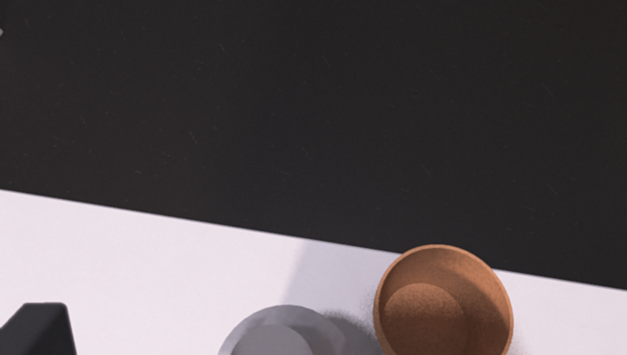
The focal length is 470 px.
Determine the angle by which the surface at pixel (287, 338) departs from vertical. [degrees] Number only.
90

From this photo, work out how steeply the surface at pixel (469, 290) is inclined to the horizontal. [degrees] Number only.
79

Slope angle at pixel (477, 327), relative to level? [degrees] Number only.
75

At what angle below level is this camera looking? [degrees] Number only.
64

